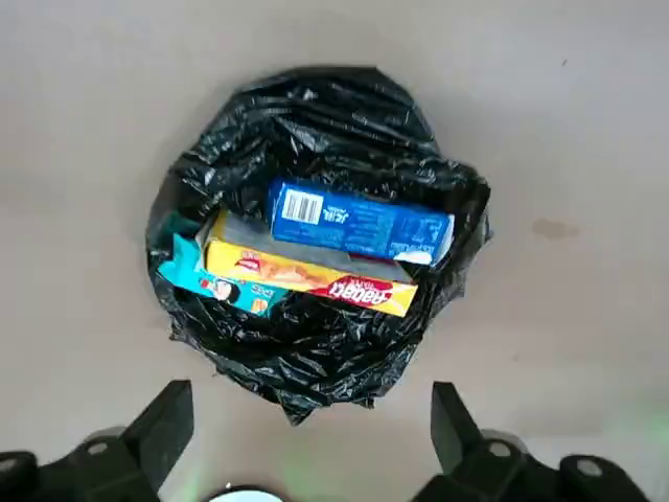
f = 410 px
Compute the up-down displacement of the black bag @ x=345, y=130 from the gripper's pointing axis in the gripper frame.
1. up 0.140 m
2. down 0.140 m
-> 1.
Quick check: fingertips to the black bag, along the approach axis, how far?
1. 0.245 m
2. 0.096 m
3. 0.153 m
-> 1.
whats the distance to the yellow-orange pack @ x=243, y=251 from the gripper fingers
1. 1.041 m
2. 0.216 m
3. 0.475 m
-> 2.
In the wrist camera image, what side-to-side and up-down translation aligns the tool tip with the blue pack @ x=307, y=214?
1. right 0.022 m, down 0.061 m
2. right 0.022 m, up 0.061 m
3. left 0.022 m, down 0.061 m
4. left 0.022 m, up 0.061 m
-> 4.
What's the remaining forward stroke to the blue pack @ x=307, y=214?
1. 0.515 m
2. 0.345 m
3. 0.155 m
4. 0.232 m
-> 4.
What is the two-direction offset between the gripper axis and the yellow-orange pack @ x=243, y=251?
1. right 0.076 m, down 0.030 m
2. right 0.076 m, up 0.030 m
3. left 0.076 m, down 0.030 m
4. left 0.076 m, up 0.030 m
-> 4.
